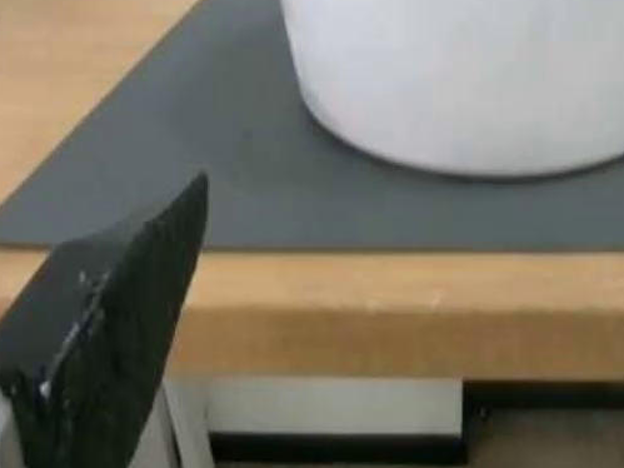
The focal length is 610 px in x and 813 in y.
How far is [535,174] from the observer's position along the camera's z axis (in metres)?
0.246

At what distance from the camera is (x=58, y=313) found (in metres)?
0.090

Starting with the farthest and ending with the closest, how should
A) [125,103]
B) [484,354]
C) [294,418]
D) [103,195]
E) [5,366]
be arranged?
[294,418], [125,103], [103,195], [484,354], [5,366]

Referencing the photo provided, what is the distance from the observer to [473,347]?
214 mm

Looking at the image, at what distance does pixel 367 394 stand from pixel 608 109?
0.915 m

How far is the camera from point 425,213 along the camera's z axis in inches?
9.45

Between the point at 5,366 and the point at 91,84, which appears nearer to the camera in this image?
the point at 5,366

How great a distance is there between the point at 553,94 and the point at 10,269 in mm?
217

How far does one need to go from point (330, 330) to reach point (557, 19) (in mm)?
118

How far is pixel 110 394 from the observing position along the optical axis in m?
0.095

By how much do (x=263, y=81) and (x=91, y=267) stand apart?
0.859ft

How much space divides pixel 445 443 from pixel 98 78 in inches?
35.49

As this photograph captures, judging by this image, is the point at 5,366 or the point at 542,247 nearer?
the point at 5,366

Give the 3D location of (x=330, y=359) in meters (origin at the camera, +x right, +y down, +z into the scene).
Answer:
(0.008, 0.035, 0.229)

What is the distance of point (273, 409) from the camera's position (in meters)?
1.153

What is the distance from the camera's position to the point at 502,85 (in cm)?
22.4

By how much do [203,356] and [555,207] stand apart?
0.471 feet

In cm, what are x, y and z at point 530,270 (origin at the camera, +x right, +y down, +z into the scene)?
(7.9, 1.0, 21.2)

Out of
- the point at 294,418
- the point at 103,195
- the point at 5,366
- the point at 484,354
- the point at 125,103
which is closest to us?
the point at 5,366

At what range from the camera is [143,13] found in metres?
0.475

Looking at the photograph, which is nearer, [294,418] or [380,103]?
[380,103]

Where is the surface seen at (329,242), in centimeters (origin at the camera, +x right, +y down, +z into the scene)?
(0.7, 0.2, 23.5)

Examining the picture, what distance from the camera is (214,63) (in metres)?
0.376
